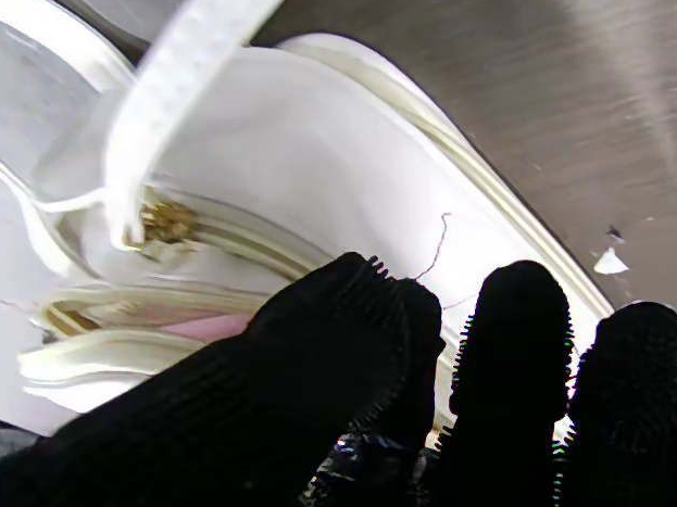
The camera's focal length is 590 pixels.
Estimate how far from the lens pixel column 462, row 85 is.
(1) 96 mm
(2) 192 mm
(2) 192 mm
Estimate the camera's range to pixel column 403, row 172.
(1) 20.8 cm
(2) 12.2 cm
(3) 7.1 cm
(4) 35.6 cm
(1) 20.8 cm
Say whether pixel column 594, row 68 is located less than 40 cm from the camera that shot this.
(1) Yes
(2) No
(1) Yes
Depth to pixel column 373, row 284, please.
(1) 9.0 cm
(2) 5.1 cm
(1) 9.0 cm
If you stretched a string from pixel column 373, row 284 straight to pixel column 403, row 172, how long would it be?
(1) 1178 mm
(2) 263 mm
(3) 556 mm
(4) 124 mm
(4) 124 mm
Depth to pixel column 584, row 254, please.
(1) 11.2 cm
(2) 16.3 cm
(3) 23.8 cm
(3) 23.8 cm
